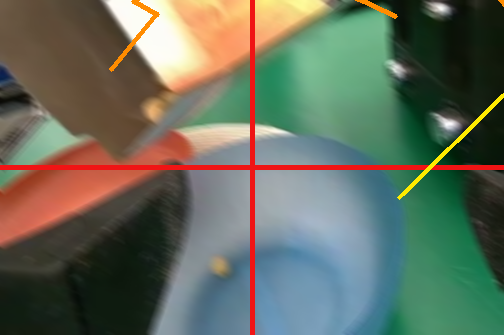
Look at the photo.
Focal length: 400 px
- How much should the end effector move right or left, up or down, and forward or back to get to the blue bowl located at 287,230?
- 1.0 cm left; 11.5 cm down; 13.3 cm forward
